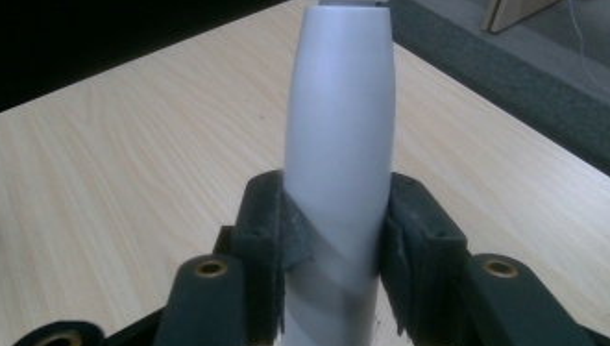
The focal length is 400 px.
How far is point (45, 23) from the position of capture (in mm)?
499

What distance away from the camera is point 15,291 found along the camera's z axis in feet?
0.987

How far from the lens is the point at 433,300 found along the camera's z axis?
0.249 feet

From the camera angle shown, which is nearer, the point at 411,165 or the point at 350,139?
the point at 350,139

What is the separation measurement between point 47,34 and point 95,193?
0.285m

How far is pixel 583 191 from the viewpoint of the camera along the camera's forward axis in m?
0.351

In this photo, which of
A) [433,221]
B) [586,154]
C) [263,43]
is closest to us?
[433,221]

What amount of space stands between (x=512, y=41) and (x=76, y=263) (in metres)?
1.611

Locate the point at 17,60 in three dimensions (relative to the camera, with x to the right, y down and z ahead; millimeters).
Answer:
(-370, -145, 504)

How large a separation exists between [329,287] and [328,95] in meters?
0.043

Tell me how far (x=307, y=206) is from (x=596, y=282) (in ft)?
1.015

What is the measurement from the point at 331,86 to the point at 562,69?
160.9 centimetres

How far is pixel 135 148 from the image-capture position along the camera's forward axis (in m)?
0.392

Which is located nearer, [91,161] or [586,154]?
[91,161]

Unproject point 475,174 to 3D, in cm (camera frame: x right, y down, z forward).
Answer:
(15.3, 0.2, 36.4)

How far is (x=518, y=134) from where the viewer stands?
39.5 centimetres

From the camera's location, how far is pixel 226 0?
618 millimetres

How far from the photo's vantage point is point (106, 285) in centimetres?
30.3

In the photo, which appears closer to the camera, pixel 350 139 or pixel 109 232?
pixel 350 139

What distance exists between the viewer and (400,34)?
5.860 feet

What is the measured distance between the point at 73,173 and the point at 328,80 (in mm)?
370

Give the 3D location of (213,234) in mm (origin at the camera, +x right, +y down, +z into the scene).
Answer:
(-76, 50, 330)

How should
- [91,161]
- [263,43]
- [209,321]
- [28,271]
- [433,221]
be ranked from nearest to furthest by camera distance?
1. [209,321]
2. [433,221]
3. [28,271]
4. [91,161]
5. [263,43]
